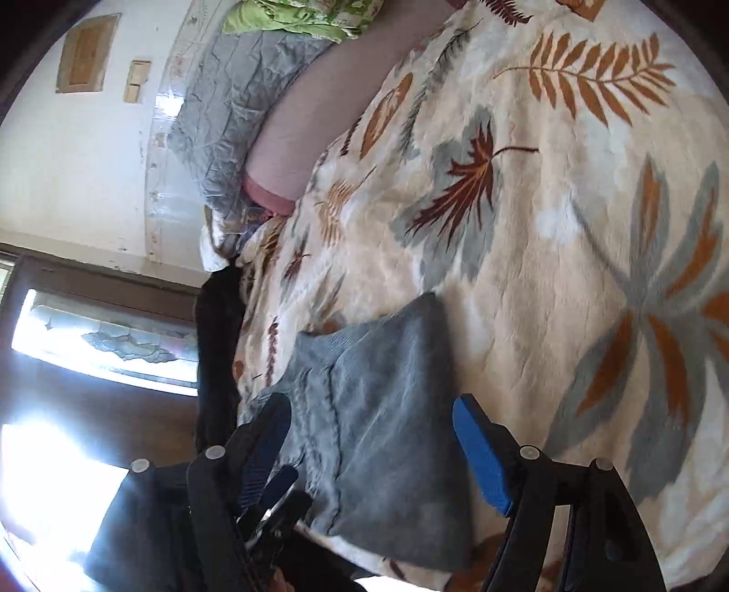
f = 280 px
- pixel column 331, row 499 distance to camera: 21.8cm
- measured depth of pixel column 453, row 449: 14.4cm
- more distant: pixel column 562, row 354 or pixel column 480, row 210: Pixel column 480, row 210
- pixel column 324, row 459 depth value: 24.9cm
